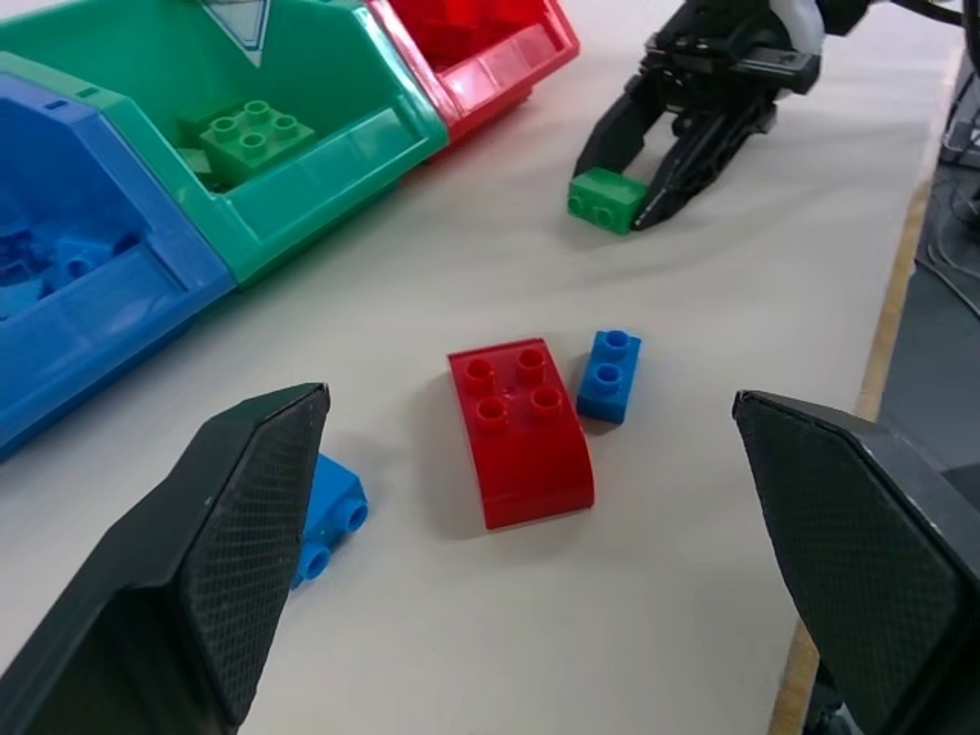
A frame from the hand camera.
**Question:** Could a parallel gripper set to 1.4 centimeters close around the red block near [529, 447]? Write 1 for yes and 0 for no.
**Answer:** 0

